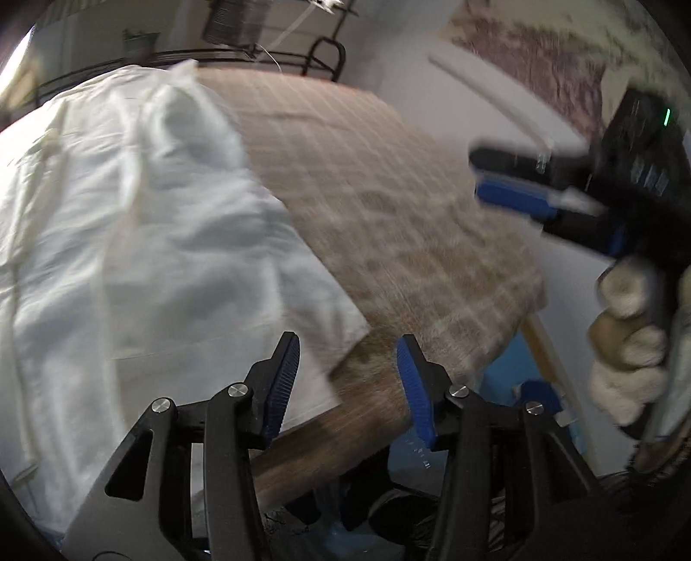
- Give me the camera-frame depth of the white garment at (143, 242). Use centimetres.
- 14.1 centimetres.
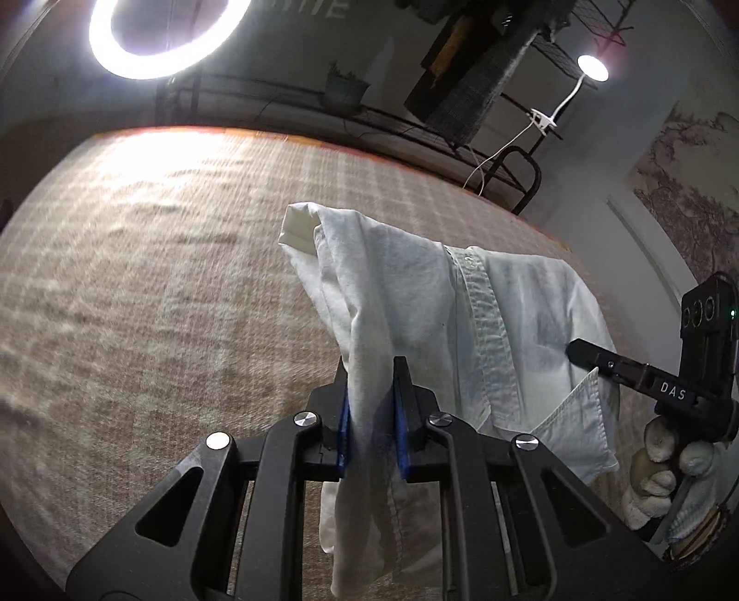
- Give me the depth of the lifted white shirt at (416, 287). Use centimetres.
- 15.2 centimetres.
